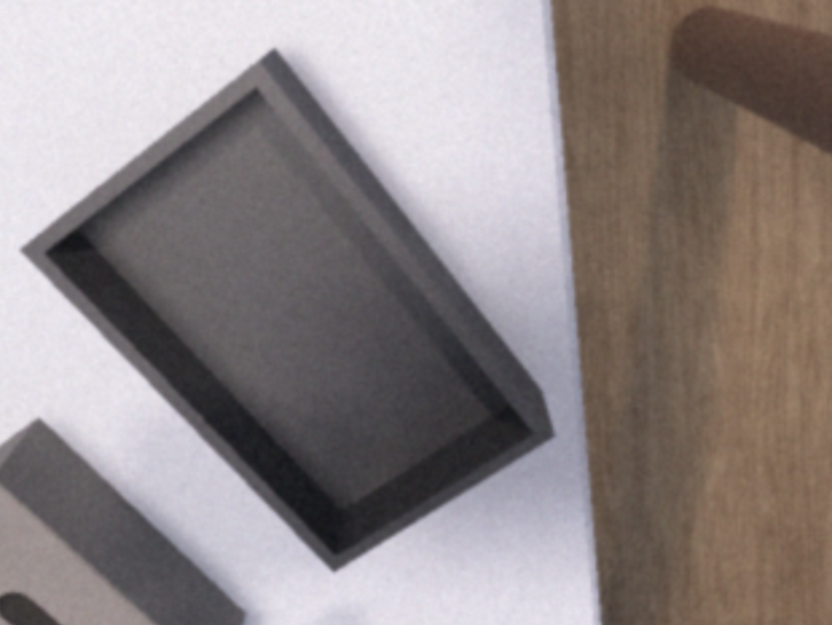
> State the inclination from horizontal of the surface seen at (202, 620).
90 deg.
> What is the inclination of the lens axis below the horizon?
66 deg.
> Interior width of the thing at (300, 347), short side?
0.050 metres.
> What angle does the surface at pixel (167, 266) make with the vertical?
90 deg.
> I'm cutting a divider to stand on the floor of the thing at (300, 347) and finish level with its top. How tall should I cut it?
0.016 metres.
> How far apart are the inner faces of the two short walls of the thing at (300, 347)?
0.085 metres.
